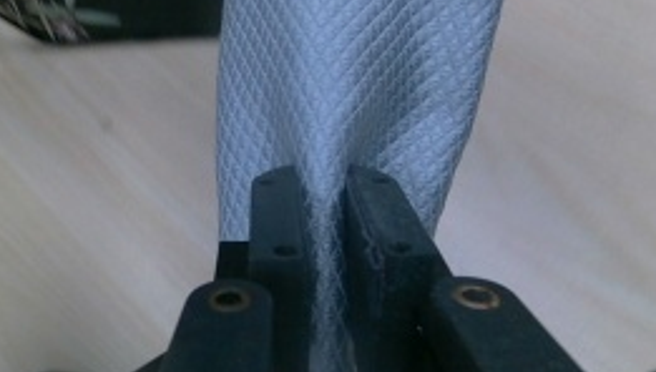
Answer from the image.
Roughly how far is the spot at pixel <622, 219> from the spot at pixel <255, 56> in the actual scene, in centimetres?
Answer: About 17.5 cm.
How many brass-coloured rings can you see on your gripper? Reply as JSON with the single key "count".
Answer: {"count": 2}
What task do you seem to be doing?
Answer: I seem to be gripping a piece of cloth, perhaps to move or fold it.
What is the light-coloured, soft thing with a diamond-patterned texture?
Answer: A piece of cloth
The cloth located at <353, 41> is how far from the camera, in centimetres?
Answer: About 9.7 cm.
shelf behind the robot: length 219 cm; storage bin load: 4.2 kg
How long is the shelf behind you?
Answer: The shelf behind me is 219 cm long.
